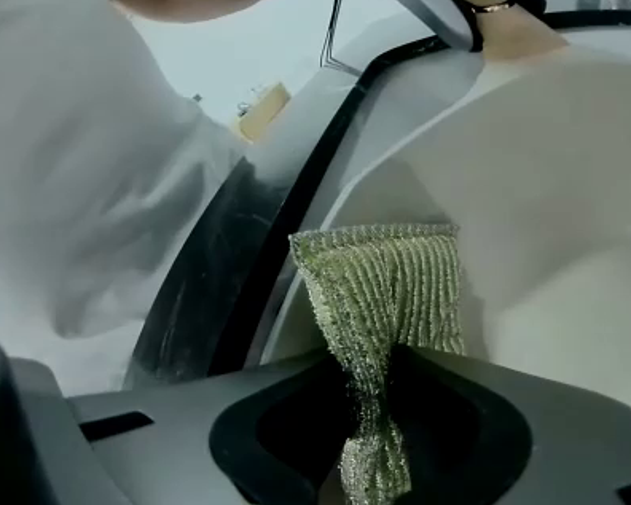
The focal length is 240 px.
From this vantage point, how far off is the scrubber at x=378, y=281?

99 millimetres

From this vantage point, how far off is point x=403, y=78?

143 millimetres

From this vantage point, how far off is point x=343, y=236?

101 millimetres

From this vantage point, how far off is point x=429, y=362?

79 millimetres

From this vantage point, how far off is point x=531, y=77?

65 millimetres

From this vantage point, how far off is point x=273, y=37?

1678 millimetres

